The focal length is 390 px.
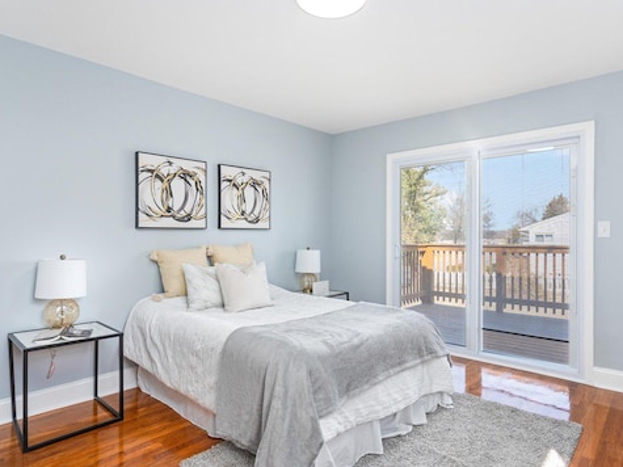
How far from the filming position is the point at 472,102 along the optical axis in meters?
3.77

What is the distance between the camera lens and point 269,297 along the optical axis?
3.25 meters

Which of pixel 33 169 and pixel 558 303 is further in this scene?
pixel 558 303

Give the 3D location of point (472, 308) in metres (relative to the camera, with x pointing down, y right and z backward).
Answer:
(0.75, 1.59, -3.81)

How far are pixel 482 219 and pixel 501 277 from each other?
583 mm

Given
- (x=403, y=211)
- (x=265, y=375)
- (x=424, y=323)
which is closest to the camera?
(x=265, y=375)

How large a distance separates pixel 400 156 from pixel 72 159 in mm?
3084

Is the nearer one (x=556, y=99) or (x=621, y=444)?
(x=621, y=444)

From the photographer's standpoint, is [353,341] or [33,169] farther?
[33,169]

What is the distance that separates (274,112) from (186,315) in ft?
7.89

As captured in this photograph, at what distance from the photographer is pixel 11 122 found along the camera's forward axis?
2680 millimetres

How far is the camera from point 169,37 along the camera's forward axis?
2.64m

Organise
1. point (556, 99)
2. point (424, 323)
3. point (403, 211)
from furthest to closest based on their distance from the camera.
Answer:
point (403, 211), point (556, 99), point (424, 323)

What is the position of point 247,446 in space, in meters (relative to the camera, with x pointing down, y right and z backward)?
(1.08, -0.32, -1.99)

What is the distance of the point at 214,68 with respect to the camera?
10.2 feet

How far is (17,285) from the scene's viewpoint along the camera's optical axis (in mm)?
2684

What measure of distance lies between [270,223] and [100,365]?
80.0 inches

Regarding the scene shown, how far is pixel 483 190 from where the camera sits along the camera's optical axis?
379 centimetres

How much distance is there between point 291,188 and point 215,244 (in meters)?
1.20

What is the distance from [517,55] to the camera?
2.79 m

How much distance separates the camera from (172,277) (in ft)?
10.7

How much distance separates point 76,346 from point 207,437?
4.23ft

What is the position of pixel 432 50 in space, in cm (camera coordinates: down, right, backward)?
(-126, 84, -273)
